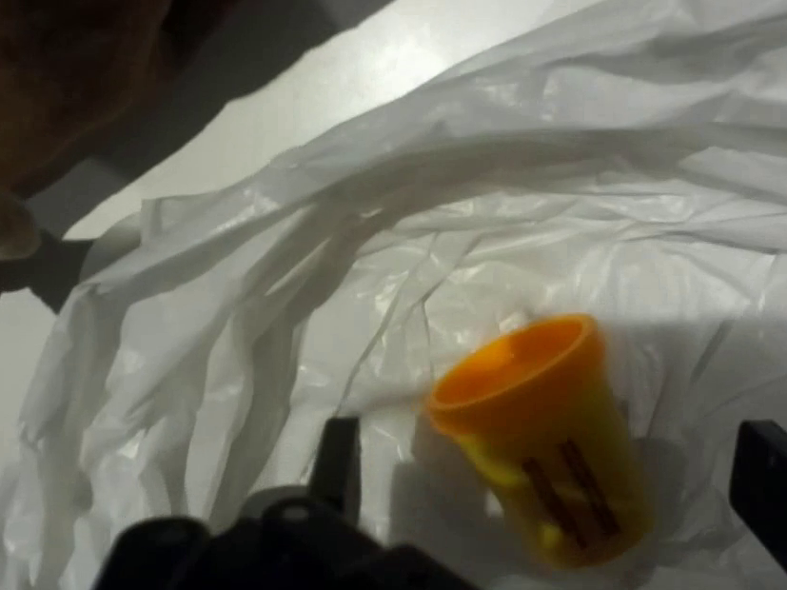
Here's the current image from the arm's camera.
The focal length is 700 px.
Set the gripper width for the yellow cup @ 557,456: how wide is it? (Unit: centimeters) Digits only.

4.0

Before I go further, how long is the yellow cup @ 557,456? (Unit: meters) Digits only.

0.066

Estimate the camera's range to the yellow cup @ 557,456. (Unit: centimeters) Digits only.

17.1

